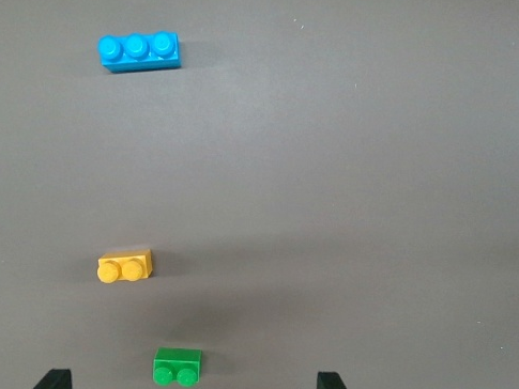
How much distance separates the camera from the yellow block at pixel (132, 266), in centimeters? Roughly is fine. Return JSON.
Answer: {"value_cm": 53}
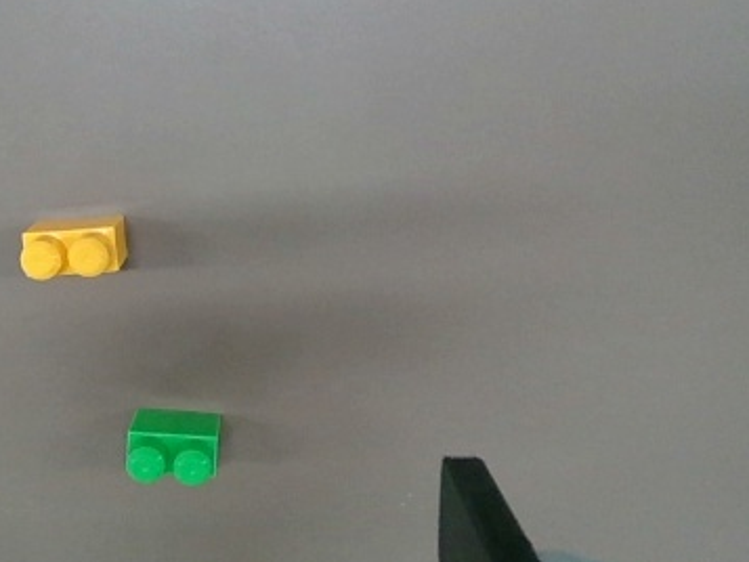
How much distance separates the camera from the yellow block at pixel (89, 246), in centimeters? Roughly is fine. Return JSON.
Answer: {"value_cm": 53}
